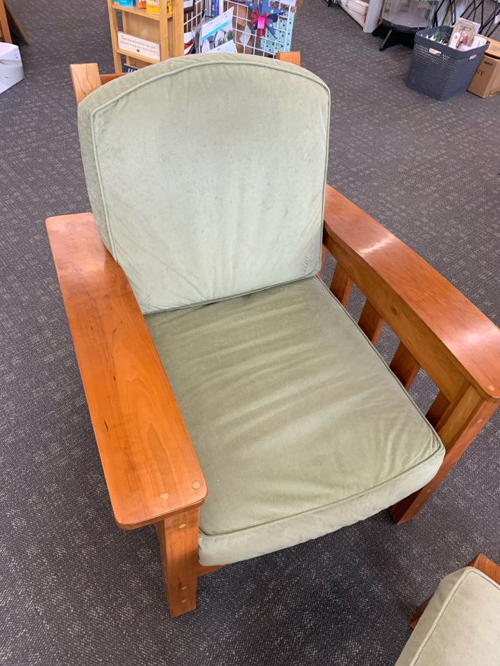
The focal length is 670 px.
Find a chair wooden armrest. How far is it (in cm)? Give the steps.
Location: (124, 382)
Edge pixels: (69, 216), (166, 515)
Size in the image = √((166 − 69)² + (515 − 216)²) = 314 px
True size ≈ 60.8 cm
Depth = focal length × true size ÷ size in the image = 670 × 60.8 ÷ 314 = 129.7 cm
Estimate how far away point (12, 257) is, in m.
2.395
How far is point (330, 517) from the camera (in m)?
1.369
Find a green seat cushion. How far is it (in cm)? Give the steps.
Location: (289, 418)
Edge pixels: (208, 306), (360, 518)
Size in the image = √((360 − 208)² + (518 − 306)²) = 261 px
True size ≈ 57.6 cm
Depth = focal length × true size ÷ size in the image = 670 × 57.6 ÷ 261 = 147.9 cm
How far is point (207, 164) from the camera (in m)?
1.505
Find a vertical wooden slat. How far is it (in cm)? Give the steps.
Location: (404, 366)
Edge pixels: (399, 343), (409, 388)
Size in the image = √((409 − 399)² + (388 − 343)²) = 46 px
True size ≈ 11.3 cm
Depth = focal length × true size ÷ size in the image = 670 × 11.3 ÷ 46 = 164.6 cm
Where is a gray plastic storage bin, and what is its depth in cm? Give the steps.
Location: (442, 66)
Edge pixels: (410, 64), (477, 67)
Size in the image = √((477 − 410)² + (67 − 64)²) = 67 px
True size ≈ 37.4 cm
Depth = focal length × true size ÷ size in the image = 670 × 37.4 ÷ 67 = 374.0 cm
